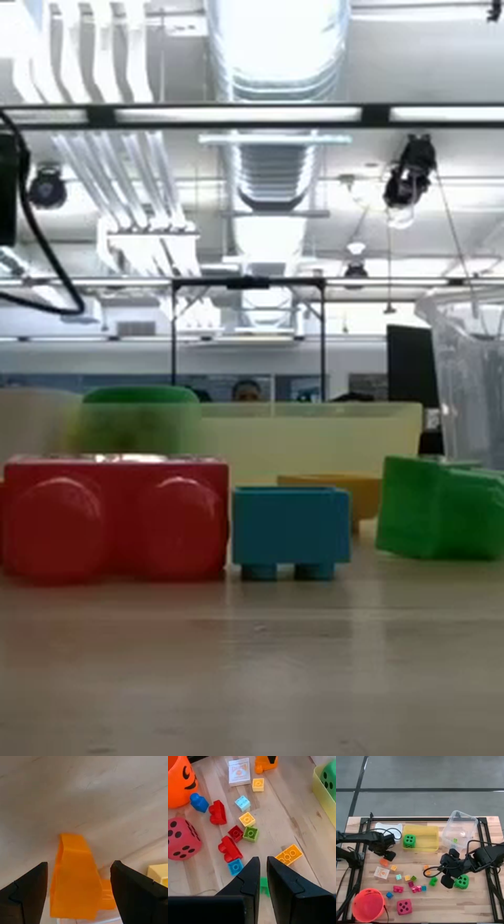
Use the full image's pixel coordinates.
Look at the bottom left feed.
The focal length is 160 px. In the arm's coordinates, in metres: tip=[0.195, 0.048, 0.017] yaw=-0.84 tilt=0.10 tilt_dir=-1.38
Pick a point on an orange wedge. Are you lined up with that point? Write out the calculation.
Orange wedge: pixel (75, 875)
Spot straight below the gripper: (79, 867)
Error right in the image ≈ -0.003 m
Error up in the image ≈ -0.001 m
Image right, in the arm's axes = (cos(yaw), sin(yaw)) = (cos(-0.84), sin(-0.84)) = (0.667, -0.745)
Image up, in the arm's axes = (-sin(yaw), cos(yaw)) = (0.745, 0.667)
Move = error right × image right + error up × image up = -0.003 × (0.667, -0.745) + (-0.001) × (0.745, 0.667) = (-0.003, 0.002) m
Goal = tip + move = (0.195, 0.048) + (-0.003, 0.002) = (0.192, 0.050) m
Length of the move = √((-0.003)² + 0.002²) = 0.004 m
Lined up (within 0.02 m)? 0.004 < 0.02, so yes
